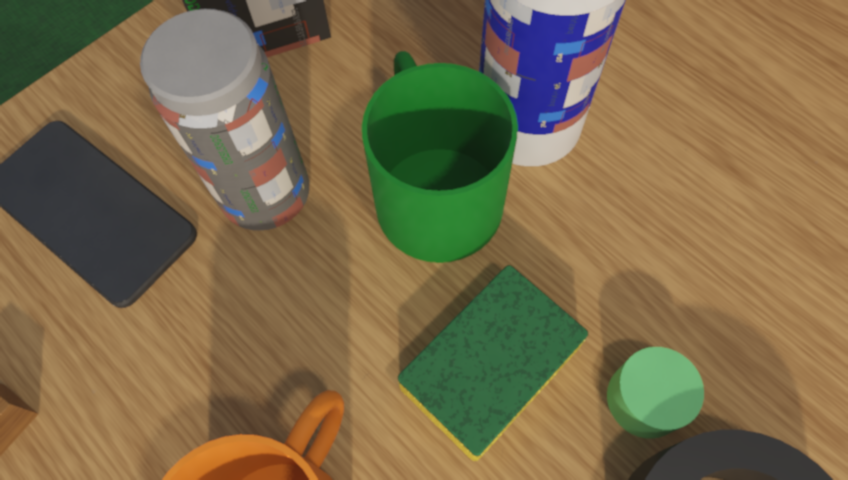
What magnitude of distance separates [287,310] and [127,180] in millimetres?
147

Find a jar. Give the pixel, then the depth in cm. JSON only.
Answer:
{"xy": [227, 116], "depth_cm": 35.1}

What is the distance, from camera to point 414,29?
0.536 m

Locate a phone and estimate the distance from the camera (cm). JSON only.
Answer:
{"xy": [92, 213], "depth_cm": 46.8}

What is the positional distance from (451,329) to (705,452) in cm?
14.9

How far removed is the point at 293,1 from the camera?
48.8cm

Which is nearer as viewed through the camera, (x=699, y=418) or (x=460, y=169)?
(x=699, y=418)

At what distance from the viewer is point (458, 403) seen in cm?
39.2

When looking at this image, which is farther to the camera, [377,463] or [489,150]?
[489,150]

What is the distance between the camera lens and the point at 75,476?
408mm

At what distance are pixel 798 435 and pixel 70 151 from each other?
50.4cm

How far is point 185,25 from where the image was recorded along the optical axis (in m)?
0.352

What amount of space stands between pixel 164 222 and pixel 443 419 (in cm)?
22.7

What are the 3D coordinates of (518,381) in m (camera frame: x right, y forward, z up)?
(0.054, 0.397, -0.080)

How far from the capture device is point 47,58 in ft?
5.613

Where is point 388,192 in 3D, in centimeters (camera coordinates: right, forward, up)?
(-2.0, 39.1, 2.7)

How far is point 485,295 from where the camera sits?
1.371 ft

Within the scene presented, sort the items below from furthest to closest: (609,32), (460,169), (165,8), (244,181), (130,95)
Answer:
(165,8), (130,95), (460,169), (244,181), (609,32)

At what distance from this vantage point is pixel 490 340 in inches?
16.01
